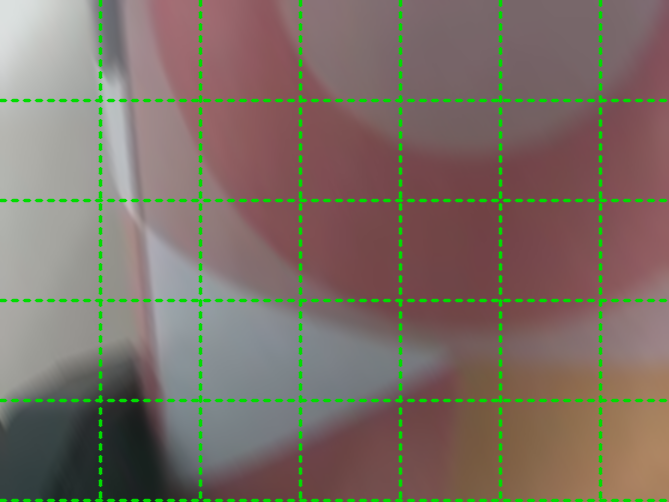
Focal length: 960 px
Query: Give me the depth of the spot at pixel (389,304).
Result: Maybe 0.056 m.
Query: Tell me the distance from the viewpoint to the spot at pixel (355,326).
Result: About 0.057 m.
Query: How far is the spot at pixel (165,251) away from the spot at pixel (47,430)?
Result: About 0.018 m, straight-line.
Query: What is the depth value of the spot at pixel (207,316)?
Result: That's 0.062 m.
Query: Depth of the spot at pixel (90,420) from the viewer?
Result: I'd estimate 0.072 m.
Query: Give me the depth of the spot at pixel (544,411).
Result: Roughly 0.055 m.
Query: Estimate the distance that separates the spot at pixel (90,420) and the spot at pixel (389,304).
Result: 0.028 m or so.
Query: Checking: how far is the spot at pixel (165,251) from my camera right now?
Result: 0.063 m from the camera.
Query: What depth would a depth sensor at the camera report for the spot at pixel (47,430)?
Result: That's 0.071 m.
